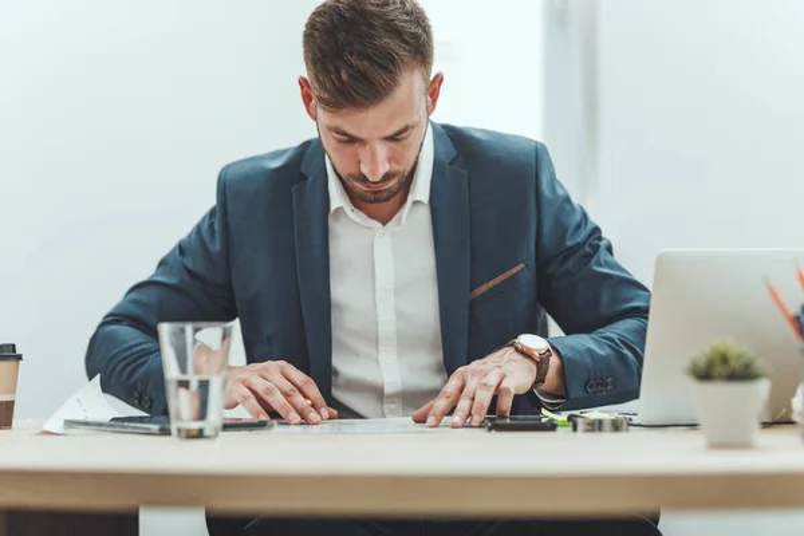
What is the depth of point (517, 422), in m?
1.292
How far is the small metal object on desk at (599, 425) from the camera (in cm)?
127.8
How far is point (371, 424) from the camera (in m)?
1.385
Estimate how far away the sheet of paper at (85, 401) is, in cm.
152.1
